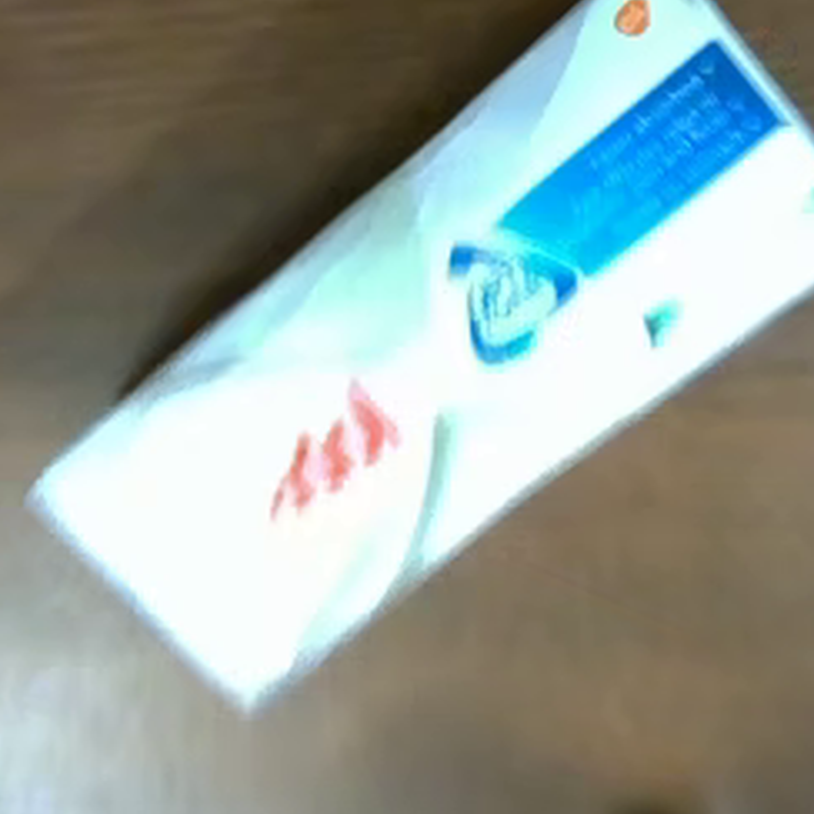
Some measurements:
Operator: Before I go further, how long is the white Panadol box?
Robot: 4.7 inches
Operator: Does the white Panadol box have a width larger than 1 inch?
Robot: Yes
